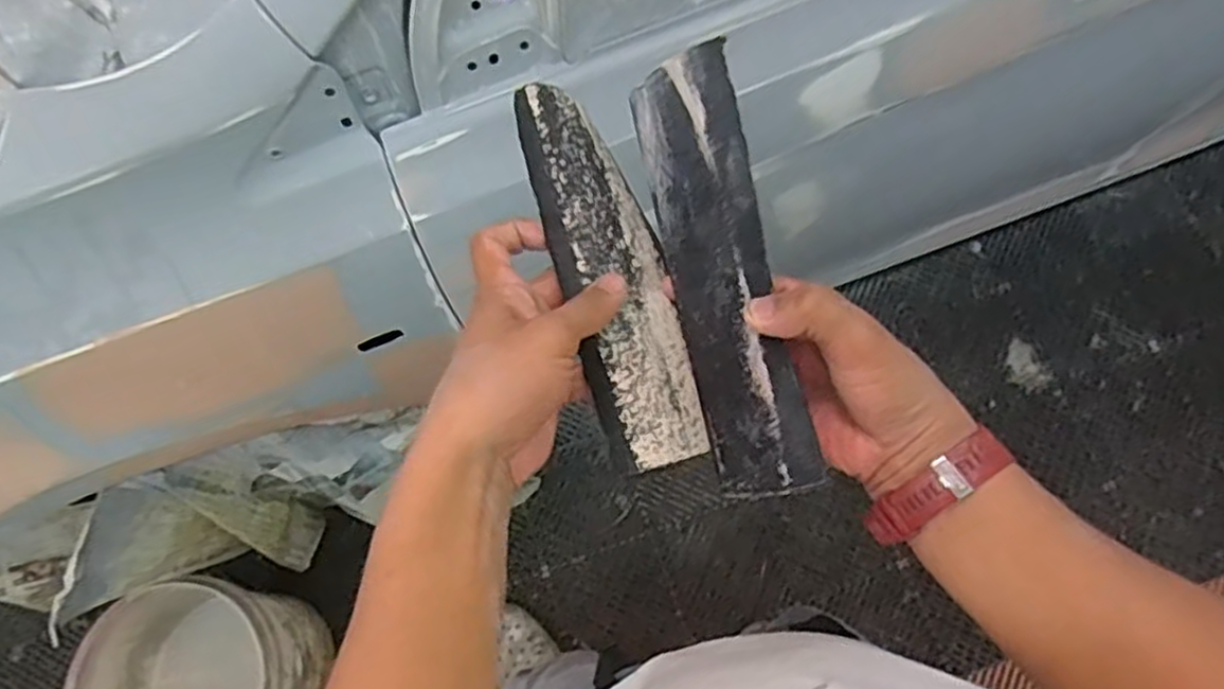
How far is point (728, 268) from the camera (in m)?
0.412
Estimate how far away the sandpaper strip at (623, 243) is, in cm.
44.7
